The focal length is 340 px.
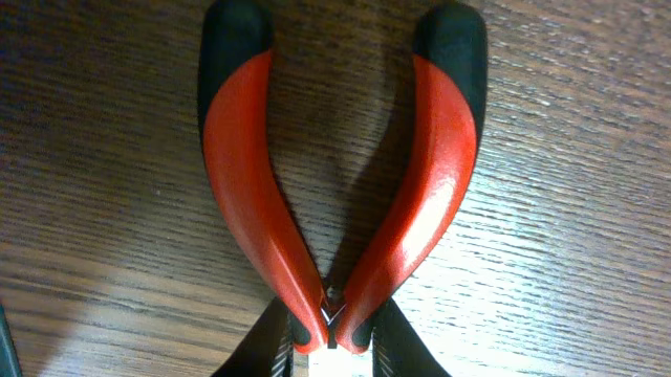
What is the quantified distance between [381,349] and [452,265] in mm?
30

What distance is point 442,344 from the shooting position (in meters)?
0.105

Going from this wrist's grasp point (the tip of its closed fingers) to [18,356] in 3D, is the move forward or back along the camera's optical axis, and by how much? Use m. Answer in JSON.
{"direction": "forward", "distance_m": 0.018}

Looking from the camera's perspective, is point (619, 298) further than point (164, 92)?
Yes

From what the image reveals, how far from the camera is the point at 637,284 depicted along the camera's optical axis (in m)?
0.092

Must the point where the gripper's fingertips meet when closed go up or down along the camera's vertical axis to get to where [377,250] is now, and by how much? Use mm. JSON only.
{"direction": "up", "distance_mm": 21}

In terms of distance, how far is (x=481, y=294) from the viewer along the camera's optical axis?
0.310 feet

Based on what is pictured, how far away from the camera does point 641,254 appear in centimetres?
8.7

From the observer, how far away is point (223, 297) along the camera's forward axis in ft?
0.319

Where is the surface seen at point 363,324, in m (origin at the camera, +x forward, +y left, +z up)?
(0.083, -0.008, -0.034)

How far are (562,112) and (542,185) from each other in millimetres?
17

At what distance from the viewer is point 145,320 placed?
0.103 metres

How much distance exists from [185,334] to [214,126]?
7.4 centimetres

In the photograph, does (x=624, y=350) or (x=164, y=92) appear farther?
(x=624, y=350)

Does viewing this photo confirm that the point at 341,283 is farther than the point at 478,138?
Yes

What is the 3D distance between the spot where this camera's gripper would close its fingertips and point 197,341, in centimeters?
4.6

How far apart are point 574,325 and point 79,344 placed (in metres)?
0.154

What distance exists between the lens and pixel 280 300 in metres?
0.086

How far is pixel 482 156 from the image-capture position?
0.244 ft

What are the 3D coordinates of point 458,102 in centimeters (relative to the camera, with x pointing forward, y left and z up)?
(6.2, -2.3, 1.6)

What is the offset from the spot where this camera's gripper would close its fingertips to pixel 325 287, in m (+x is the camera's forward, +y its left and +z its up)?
(-0.001, 0.002, 0.007)

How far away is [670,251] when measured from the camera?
0.086 metres

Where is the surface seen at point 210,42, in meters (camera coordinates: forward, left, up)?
(0.061, 0.022, 0.026)

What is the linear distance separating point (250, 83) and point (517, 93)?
52 mm

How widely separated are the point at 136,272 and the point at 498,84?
0.330ft
